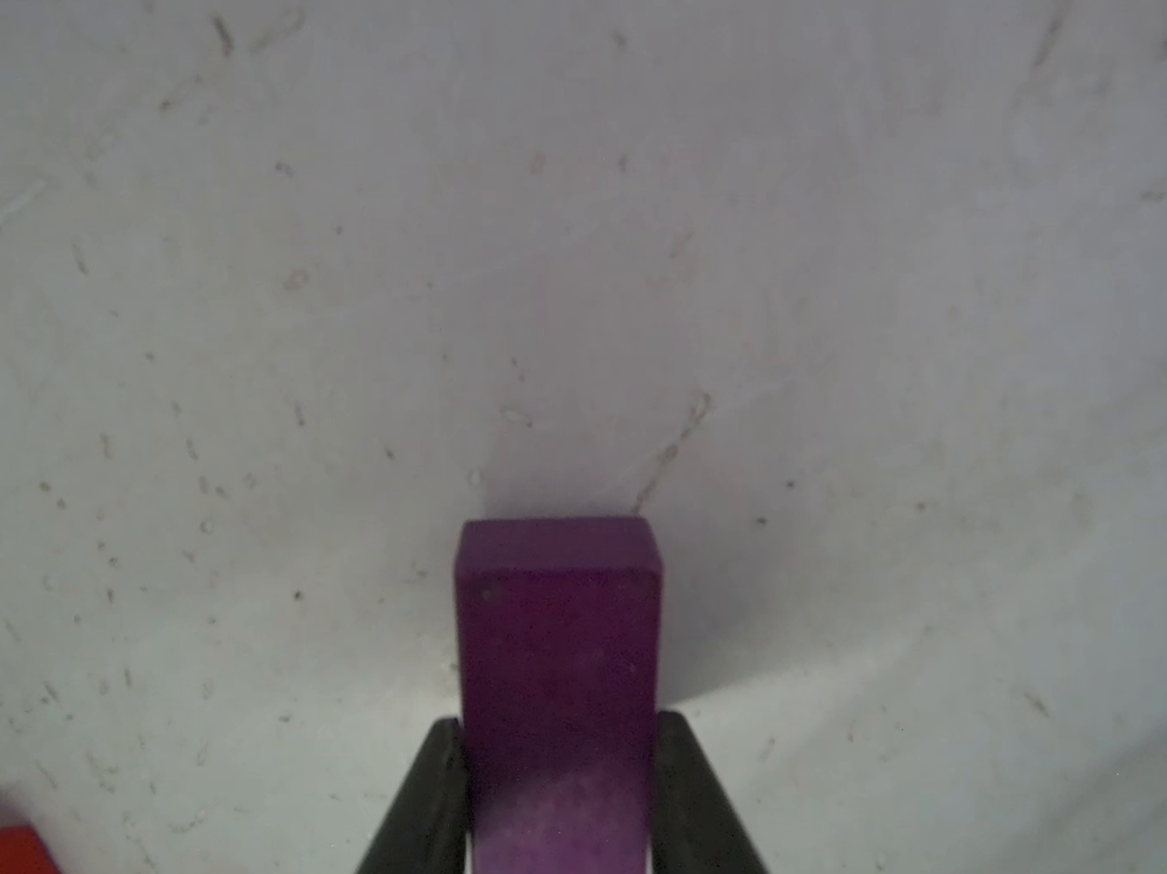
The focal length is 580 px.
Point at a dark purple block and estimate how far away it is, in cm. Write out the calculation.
Pixel: (555, 582)
Opposite edges: (462, 710), (654, 706)
Apparent size = √((654 - 462)² + (710 - 706)²) = 192 px
Real size ≈ 2.8 cm
Distance = focal length · real size / apparent size = 580 · 2.8 / 192 = 8.5 cm
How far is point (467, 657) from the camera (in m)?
0.081
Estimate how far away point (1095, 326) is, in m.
0.082
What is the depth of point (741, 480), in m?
0.091
